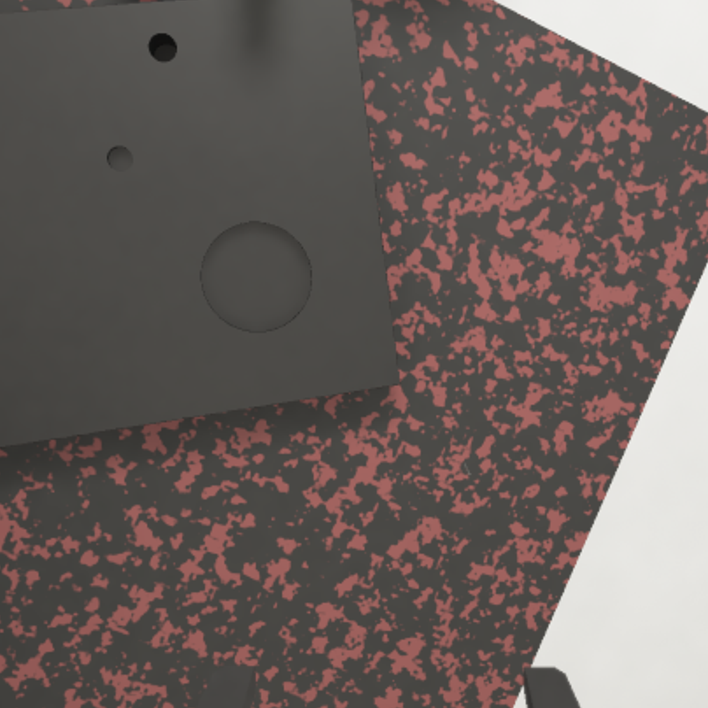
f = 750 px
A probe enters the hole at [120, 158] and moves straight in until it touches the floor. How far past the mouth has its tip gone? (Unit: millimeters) 3 millimeters.
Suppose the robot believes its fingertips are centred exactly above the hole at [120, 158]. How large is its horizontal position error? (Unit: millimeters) 120 millimeters.
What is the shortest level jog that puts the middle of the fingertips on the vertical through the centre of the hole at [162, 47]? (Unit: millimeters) 148 millimeters.
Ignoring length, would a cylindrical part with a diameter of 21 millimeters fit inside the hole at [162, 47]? No.
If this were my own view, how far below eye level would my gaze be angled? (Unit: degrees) 80°.
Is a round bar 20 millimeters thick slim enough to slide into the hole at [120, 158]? No.
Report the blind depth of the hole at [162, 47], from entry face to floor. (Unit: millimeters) 16 millimeters.
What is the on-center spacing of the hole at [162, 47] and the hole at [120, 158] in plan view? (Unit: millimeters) 44 millimeters.
